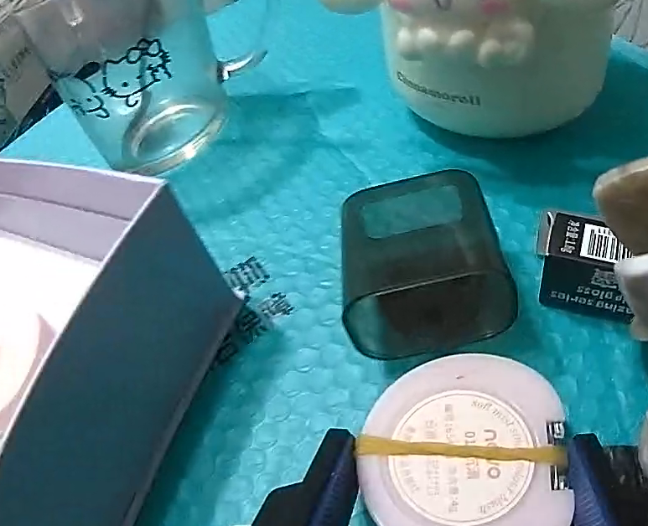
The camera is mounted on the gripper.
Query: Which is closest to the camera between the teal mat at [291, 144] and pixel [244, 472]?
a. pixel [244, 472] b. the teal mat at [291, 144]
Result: a.
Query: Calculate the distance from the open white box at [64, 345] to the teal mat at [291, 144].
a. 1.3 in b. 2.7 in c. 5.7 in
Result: c.
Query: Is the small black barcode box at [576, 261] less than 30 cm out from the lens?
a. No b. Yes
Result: b.
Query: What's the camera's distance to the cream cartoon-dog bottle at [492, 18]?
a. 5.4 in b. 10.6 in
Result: a.
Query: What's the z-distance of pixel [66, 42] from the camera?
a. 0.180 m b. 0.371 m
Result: a.
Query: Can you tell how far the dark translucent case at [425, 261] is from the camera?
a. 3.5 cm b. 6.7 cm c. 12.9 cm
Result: c.
